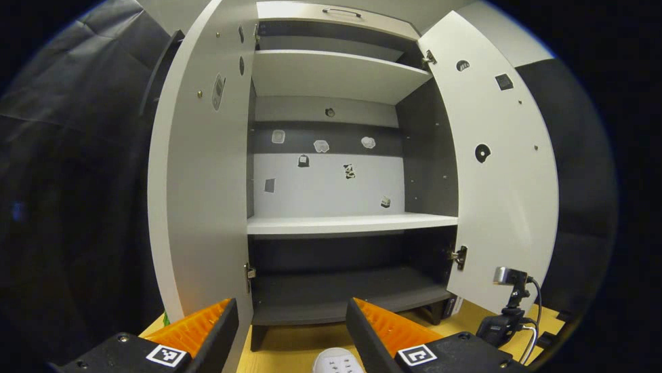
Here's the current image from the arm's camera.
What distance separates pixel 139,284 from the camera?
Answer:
17.2 in
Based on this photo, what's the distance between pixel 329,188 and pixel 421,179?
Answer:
10.9 in
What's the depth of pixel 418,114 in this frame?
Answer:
23.5 in
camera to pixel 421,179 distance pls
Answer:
23.9 in
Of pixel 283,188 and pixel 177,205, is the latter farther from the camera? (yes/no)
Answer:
no
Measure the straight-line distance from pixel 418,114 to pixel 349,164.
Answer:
11.2 in
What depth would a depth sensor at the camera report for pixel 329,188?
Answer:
25.1 in
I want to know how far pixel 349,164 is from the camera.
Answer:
25.8 in
